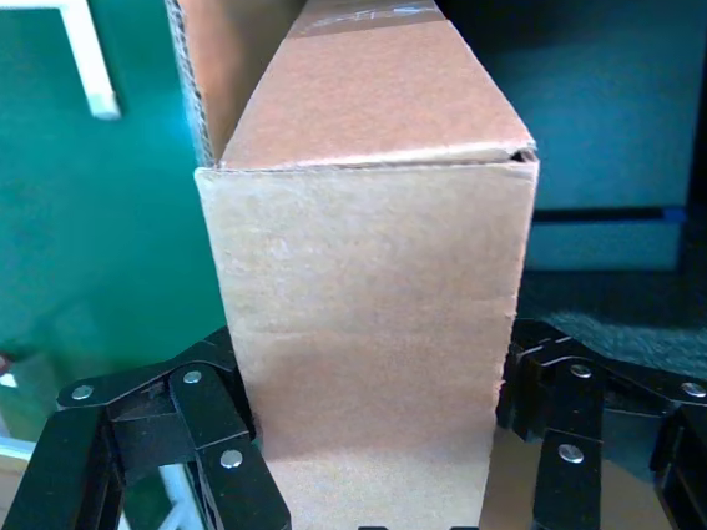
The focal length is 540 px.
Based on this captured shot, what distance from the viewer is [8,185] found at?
46.32 inches

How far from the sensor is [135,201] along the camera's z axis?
110.7cm

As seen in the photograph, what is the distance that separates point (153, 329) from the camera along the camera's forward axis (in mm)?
1296

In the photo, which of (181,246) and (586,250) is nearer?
(586,250)

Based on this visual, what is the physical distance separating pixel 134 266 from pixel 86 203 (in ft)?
0.54

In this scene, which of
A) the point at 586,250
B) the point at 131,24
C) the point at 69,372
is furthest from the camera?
the point at 69,372

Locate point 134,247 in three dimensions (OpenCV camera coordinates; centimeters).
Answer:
(-47.9, -3.8, 117.4)

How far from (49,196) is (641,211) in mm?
1149

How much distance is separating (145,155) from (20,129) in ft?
0.92

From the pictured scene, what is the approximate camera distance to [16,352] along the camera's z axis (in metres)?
1.51

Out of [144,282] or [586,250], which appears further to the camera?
[144,282]

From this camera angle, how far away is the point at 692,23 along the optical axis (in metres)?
0.38

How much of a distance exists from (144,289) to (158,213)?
0.22 meters

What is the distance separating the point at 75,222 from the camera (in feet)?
3.88

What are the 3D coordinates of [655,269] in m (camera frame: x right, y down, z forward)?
(0.222, 0.004, 0.402)

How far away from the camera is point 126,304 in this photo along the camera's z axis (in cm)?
127.8

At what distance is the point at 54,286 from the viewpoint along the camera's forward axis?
1.31 meters
